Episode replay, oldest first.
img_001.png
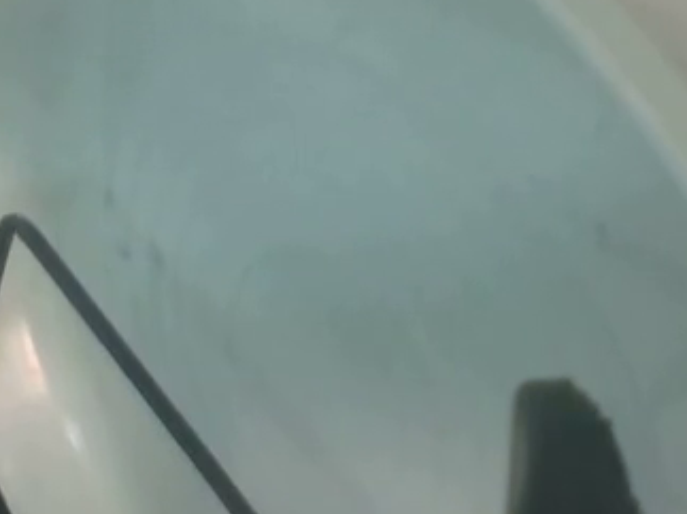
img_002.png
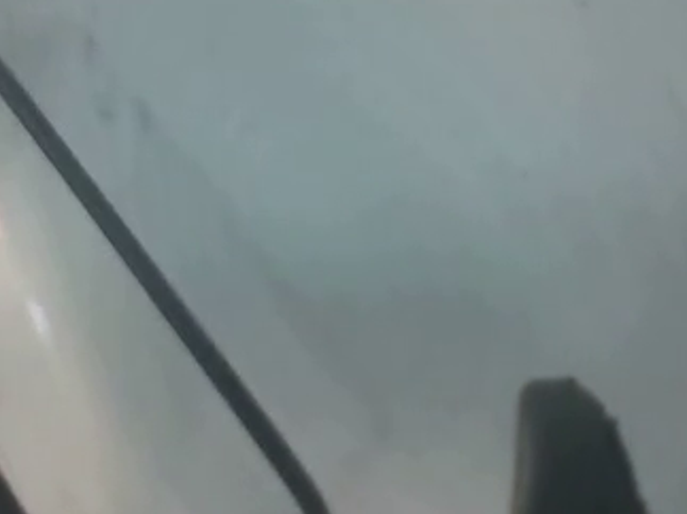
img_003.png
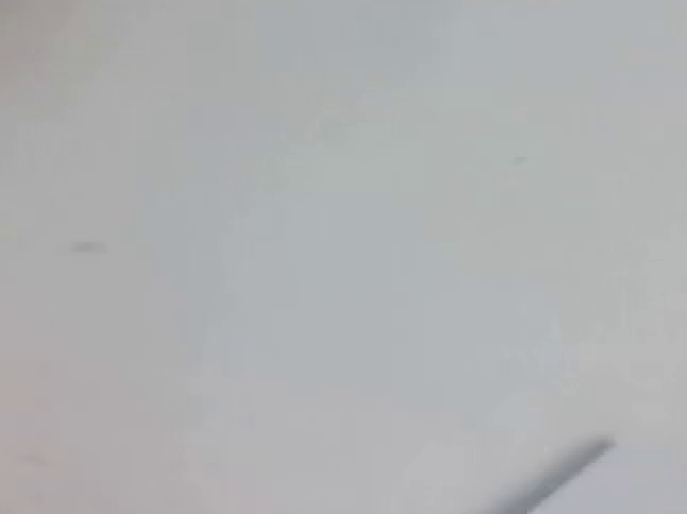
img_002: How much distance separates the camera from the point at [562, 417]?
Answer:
approximately 11 centimetres
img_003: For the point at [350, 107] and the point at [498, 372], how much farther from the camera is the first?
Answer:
approximately 9 centimetres
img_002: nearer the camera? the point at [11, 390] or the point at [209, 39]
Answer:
the point at [209, 39]
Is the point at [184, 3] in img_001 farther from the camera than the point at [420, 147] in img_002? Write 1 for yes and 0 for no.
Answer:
1
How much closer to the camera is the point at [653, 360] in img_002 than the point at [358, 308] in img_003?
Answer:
24 centimetres
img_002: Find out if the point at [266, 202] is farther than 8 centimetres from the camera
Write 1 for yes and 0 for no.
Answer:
1
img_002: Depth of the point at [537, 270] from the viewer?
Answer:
approximately 14 centimetres
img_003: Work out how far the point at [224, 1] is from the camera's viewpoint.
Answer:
approximately 48 centimetres
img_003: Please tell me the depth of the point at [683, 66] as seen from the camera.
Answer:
approximately 49 centimetres
